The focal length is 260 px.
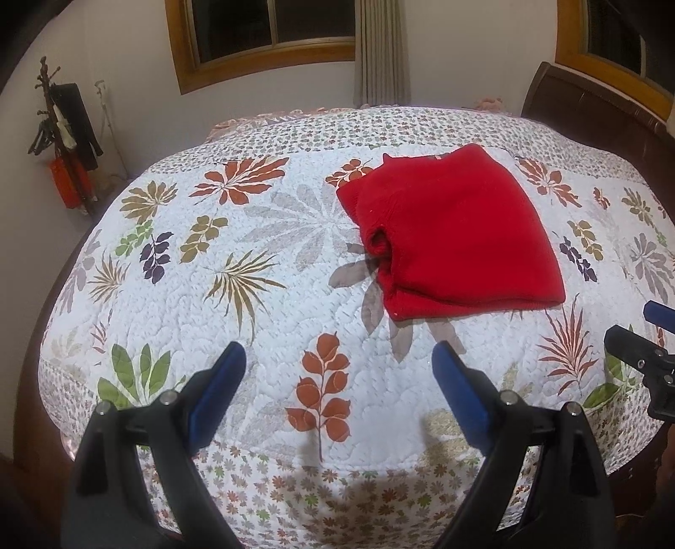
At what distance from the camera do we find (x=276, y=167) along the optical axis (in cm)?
41.4

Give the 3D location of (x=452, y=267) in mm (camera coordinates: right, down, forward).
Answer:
(105, -10, 222)

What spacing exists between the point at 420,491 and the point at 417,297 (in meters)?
0.18

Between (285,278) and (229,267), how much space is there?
0.247ft

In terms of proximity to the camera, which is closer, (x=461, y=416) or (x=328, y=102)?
(x=461, y=416)

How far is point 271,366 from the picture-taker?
0.743 feet

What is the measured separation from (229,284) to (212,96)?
2.10 meters

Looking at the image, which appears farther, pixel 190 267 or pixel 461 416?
pixel 190 267

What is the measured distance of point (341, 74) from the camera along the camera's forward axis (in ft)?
4.86

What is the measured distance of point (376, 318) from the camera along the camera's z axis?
0.811 ft

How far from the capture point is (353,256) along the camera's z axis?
28.9cm

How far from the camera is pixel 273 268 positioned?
11.22 inches

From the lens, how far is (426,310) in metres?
0.23

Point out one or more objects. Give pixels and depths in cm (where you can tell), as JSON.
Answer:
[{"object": "dark brown wooden headboard", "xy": [591, 113]}, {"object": "red ribbed knit garment", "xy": [456, 236], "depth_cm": 22.6}, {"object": "grey curtain", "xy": [382, 50]}, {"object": "wood-framed window", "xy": [270, 38]}]

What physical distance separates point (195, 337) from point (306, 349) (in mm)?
125

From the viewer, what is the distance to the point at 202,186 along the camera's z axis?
396mm

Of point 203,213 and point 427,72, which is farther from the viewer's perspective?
point 427,72

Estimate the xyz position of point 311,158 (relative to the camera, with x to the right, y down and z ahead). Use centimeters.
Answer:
(-4.9, -20.8, 42.1)
